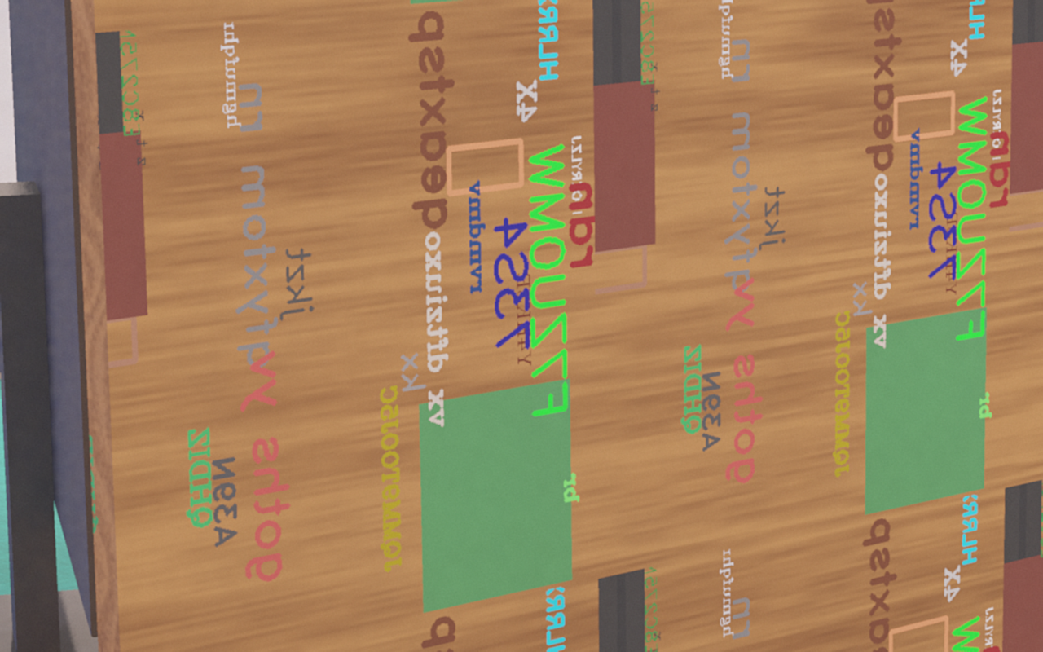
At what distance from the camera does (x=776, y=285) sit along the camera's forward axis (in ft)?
5.10

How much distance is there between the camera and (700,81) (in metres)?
1.50

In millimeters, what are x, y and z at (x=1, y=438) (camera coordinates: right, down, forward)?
(-408, 88, 2360)

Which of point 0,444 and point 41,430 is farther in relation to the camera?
point 0,444

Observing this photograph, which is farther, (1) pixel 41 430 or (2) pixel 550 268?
(1) pixel 41 430

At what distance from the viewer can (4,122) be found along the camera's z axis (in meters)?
5.56

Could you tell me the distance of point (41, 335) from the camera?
5.636 feet

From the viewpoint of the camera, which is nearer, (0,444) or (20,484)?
(20,484)

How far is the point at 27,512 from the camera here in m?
1.73

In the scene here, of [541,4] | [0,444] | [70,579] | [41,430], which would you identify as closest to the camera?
[541,4]

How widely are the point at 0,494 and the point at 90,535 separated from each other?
716 mm

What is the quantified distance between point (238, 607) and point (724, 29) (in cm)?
38.4

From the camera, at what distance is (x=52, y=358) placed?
66.84 inches

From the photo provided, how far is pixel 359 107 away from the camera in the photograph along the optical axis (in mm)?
1382

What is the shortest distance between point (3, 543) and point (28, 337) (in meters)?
0.36

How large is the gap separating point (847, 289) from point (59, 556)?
2.167 feet

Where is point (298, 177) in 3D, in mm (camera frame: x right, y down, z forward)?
(-101, -68, 1366)

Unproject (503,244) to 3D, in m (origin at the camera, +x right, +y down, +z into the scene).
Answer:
(-0.009, -0.039, 1.443)

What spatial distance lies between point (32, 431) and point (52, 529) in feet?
0.19

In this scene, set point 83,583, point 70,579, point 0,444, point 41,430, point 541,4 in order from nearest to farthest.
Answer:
point 541,4 < point 83,583 < point 41,430 < point 70,579 < point 0,444

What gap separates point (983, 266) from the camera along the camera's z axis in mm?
1647

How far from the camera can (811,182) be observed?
1.56 metres

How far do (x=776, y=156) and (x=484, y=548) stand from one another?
258 mm
